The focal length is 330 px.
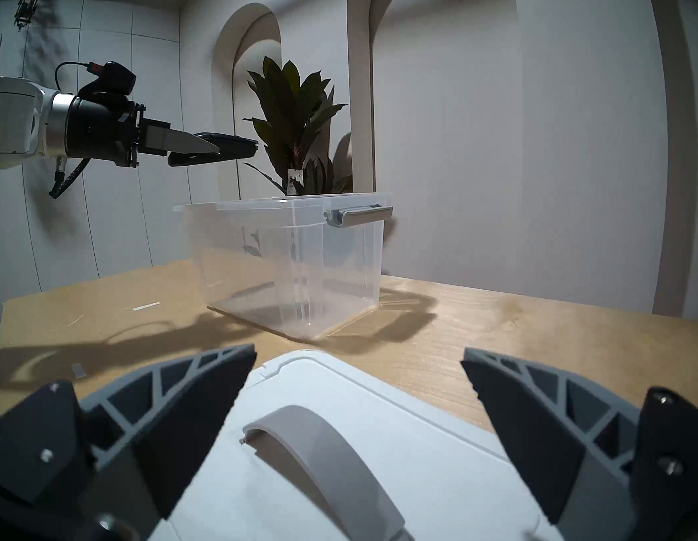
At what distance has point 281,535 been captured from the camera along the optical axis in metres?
0.144

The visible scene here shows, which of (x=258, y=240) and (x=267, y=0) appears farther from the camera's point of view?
(x=267, y=0)

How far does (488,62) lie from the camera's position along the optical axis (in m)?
1.278

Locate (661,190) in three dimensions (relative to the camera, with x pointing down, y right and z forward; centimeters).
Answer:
(-26.4, 105.1, 88.5)

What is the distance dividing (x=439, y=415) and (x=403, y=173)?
158.5 cm

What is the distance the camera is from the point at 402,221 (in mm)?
1731

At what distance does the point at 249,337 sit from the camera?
1.294 feet

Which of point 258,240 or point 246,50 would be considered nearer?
point 258,240

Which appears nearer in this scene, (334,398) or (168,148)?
(334,398)

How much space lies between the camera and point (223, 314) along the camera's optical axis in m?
0.474

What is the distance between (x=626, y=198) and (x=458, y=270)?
0.794m

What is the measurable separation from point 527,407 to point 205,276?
485mm

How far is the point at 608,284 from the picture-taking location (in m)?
1.062

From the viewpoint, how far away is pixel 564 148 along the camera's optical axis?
3.465ft

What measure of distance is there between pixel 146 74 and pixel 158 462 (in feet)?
10.031

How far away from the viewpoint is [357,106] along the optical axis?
62.83 inches

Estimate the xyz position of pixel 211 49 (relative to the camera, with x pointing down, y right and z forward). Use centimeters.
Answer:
(-162.3, -102.3, 214.0)

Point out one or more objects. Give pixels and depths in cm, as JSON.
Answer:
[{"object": "handle", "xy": [329, 449], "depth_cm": 14.8}]
